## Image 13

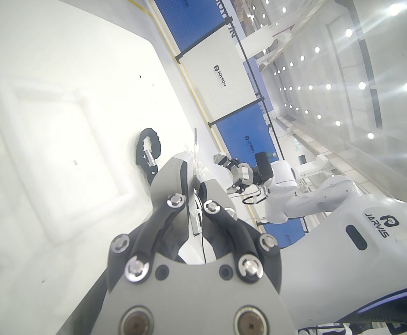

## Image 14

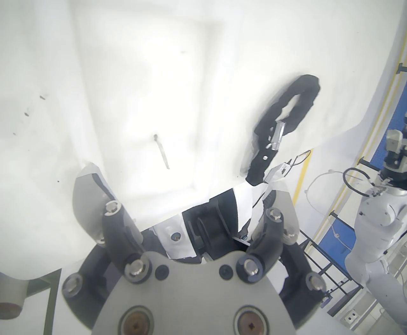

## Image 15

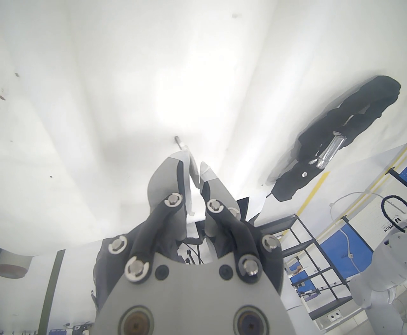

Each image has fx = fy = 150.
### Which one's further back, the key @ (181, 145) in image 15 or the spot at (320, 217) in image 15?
spot at (320, 217) in image 15

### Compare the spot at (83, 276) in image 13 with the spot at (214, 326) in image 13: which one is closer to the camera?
spot at (214, 326) in image 13

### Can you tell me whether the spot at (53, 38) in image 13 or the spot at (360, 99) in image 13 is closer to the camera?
spot at (53, 38) in image 13

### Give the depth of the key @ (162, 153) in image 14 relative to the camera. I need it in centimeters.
21.0

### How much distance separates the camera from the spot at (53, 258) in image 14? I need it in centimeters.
23.6

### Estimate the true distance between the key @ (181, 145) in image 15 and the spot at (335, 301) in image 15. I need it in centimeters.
259.9

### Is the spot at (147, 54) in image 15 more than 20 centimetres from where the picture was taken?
No

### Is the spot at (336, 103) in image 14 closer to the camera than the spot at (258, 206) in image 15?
Yes

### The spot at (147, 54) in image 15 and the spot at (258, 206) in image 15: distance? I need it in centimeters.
95.1

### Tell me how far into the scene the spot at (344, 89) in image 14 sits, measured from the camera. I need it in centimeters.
34.5

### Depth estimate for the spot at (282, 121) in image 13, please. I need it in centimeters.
622.9

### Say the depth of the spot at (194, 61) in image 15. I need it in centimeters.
10.8

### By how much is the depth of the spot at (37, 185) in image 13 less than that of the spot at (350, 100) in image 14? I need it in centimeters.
16.8

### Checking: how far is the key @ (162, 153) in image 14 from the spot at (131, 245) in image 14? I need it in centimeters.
15.2

